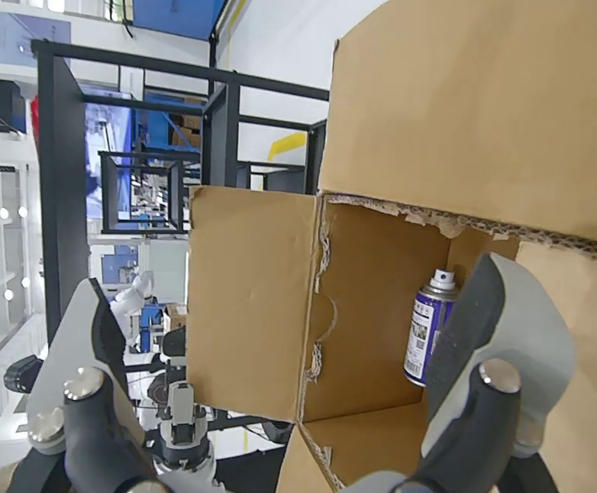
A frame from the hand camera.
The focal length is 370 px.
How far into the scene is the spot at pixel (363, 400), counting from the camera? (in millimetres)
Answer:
roughly 378 mm
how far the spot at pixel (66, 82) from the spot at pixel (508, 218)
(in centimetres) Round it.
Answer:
roughly 88 cm
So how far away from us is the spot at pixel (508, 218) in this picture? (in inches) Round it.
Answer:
roughly 6 in
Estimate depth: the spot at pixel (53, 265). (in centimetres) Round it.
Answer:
roughly 70 cm
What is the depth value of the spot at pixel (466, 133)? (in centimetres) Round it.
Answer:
roughly 17 cm
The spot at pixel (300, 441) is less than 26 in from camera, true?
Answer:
yes
